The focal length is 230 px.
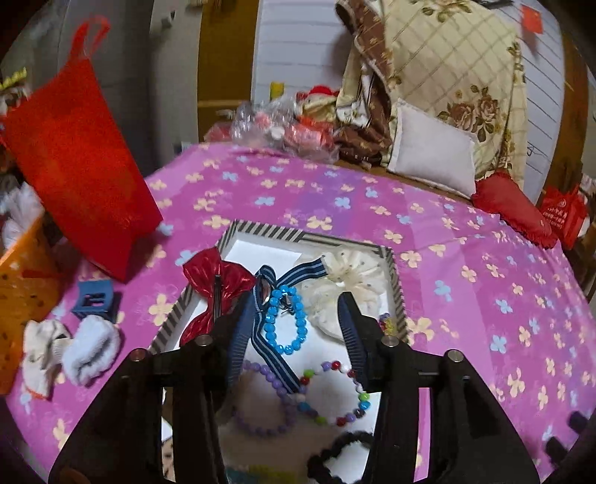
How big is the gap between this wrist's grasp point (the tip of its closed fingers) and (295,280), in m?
0.125

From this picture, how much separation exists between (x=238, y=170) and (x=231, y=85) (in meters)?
0.787

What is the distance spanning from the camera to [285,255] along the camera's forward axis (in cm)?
32.0

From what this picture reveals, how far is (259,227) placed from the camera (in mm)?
318

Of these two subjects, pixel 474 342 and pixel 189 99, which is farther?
pixel 189 99

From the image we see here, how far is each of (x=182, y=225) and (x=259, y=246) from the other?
5.94 inches

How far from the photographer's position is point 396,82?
2.434 ft

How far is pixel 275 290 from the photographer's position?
238 mm

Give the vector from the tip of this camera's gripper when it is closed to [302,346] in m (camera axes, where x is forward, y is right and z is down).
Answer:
(0.085, 0.008, 0.070)

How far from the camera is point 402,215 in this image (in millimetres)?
459

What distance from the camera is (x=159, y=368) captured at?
0.208 feet

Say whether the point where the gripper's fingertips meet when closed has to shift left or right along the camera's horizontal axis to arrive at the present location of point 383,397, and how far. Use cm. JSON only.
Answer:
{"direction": "right", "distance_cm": 2.7}

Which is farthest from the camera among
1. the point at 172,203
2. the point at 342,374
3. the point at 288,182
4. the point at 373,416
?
the point at 288,182

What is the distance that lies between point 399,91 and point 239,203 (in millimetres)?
891

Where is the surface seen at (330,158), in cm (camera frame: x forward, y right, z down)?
(68.5, 11.3, -26.9)

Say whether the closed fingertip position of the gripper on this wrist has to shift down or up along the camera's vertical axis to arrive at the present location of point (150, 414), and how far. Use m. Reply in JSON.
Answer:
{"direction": "down", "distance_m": 0.018}

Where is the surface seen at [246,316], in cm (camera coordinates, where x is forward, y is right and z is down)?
(10.2, -2.3, 3.4)

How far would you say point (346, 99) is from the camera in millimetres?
805

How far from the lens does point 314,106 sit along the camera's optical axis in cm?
84.0

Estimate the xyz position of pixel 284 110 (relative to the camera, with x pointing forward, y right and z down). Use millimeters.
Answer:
(799, -41, -524)

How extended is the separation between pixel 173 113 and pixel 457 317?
162.9 cm

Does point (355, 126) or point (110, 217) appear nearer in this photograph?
point (110, 217)

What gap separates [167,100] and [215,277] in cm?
147.1

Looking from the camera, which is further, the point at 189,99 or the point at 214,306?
the point at 189,99

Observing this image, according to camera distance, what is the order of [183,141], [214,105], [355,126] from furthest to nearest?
1. [183,141]
2. [214,105]
3. [355,126]

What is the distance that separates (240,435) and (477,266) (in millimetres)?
463

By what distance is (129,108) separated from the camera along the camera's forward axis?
84.5cm
